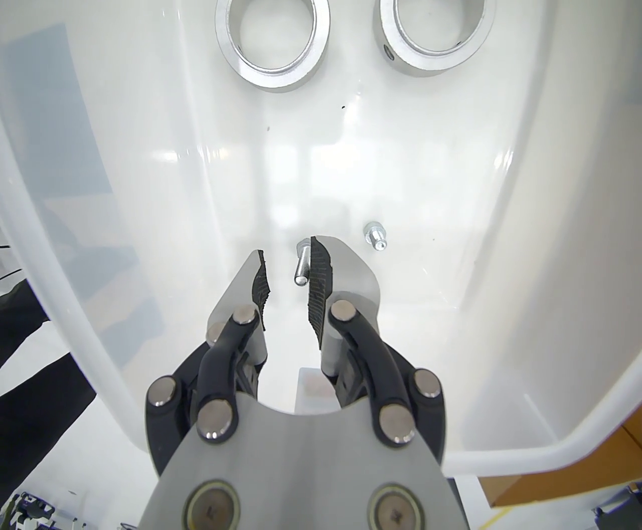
| depth of the spot at (69, 469) (meters) | 1.953 |
| the spot at (205, 358) depth (meters) | 0.073 |
| camera distance difference the spot at (525, 180) vs the spot at (369, 391) (meters) | 0.065 |
| which farther the spot at (106, 96) or the spot at (512, 15) | spot at (106, 96) |
| the spot at (415, 141) camera distance (meters) | 0.125 |
| the spot at (415, 141) → the spot at (205, 358) length (meters) | 0.138 |
